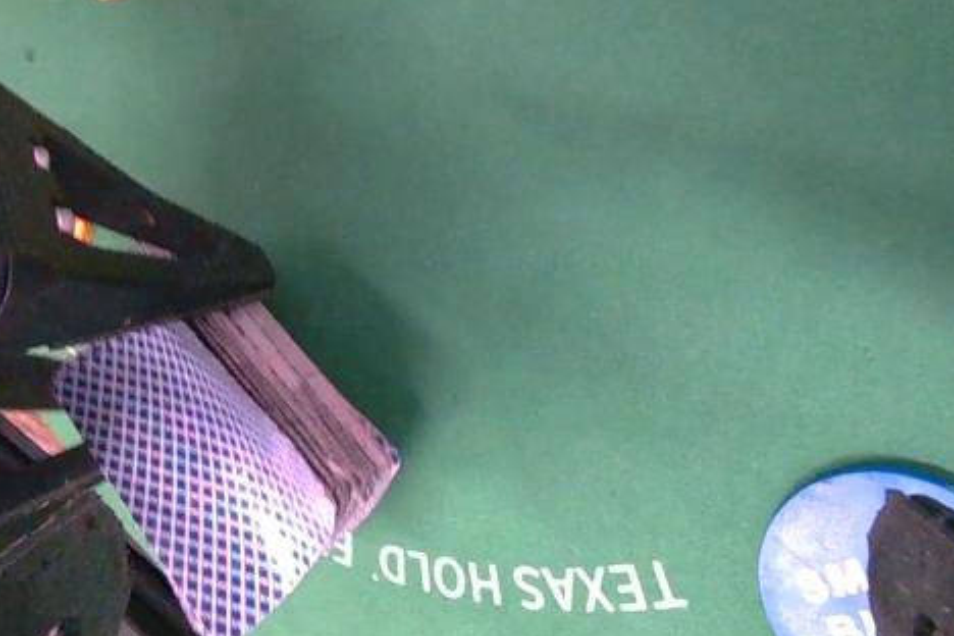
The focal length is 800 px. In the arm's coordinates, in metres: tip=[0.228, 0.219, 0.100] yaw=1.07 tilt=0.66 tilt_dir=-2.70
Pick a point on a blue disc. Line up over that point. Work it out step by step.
Blue disc: at (836, 571)
Spot straight below the gripper: (711, 398)
Error right in the image ≈ 0.025 m
Error up in the image ≈ -0.029 m
Image right, in the arm's axes = (cos(yaw), sin(yaw)) = (cos(1.07), sin(1.07)) = (0.480, 0.877)
Image up, in the arm's axes = (-sin(yaw), cos(yaw)) = (-0.877, 0.480)
Move = error right × image right + error up × image up = 0.025 × (0.480, 0.877) + (-0.029) × (-0.877, 0.480) = (0.037, 0.008) m
Target = tip + move = (0.228, 0.219) + (0.037, 0.008) = (0.265, 0.227) m
Length of the move = √(0.037² + 0.008²) = 0.038 m
Lined up before the move (within 0.02 m)? 0.038 ≥ 0.02, so no
